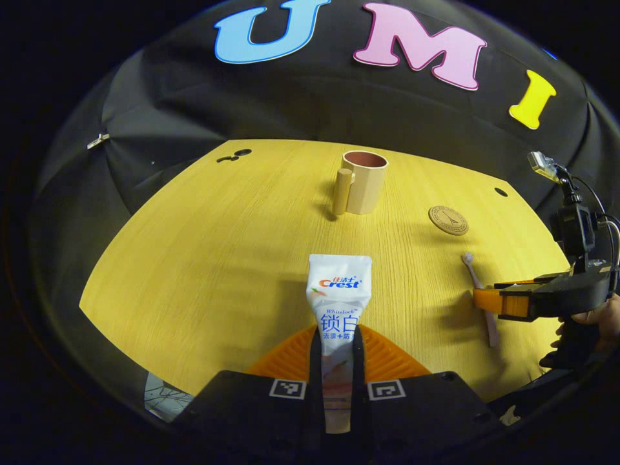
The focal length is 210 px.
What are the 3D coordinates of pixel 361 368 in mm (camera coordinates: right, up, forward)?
(24, -81, 84)

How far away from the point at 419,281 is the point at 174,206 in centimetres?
48.0

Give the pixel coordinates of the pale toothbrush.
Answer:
(476, 275)

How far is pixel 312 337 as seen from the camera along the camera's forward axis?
0.12 meters

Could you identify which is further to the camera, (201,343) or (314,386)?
(201,343)

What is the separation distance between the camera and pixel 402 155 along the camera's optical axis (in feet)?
1.86

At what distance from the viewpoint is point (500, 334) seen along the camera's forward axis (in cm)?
16.0

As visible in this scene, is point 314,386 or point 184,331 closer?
point 314,386

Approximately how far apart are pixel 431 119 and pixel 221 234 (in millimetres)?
610

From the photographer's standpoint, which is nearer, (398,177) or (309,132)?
(398,177)

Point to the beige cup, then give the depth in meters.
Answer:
(363,181), 0.309 meters

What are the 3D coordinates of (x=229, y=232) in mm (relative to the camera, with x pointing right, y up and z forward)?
(-131, 0, 319)

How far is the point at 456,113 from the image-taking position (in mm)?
375

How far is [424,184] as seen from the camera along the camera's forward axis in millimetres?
445

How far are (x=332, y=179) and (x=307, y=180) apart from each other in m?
0.06

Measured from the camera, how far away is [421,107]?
404 millimetres

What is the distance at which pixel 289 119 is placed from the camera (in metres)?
0.54

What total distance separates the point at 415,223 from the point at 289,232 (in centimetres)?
22.4

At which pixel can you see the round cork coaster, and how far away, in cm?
(447,219), 34.7 cm

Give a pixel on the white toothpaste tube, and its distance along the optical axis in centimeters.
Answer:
(338, 303), 13.5 centimeters

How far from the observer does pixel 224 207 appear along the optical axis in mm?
367
